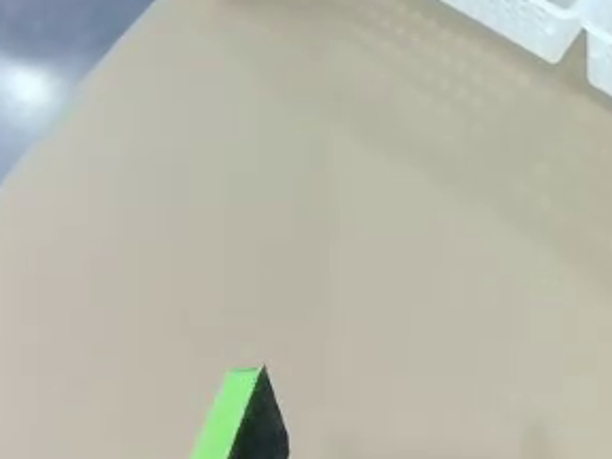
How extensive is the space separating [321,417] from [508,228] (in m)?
0.150

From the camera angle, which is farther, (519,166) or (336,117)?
(336,117)

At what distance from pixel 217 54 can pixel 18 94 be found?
4.396 feet

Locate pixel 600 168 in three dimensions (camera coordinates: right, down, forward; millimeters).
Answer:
(171, -34, 427)

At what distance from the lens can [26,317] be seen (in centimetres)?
47.8

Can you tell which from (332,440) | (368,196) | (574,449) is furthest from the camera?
(368,196)

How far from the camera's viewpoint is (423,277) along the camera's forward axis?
0.431 meters

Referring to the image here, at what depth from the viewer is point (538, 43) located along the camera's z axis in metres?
0.440

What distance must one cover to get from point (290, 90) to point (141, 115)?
0.103 meters

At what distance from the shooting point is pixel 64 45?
1.696 m

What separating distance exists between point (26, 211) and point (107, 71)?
0.111 meters

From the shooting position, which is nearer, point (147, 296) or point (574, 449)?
point (574, 449)

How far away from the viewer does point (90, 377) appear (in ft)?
1.499

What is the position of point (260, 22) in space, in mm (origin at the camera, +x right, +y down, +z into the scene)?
(-33, -138, 506)

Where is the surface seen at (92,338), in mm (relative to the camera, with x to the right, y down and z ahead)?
(-133, 68, 464)

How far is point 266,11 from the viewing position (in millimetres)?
508

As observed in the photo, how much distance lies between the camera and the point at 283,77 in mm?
489

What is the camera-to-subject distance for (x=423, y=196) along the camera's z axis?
44.5cm

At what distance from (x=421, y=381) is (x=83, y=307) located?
21.2 centimetres

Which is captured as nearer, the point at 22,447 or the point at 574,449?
the point at 574,449

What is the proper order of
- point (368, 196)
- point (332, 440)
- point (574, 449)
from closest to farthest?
point (574, 449)
point (332, 440)
point (368, 196)

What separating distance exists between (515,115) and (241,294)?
7.68 inches

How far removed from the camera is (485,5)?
44.1 centimetres
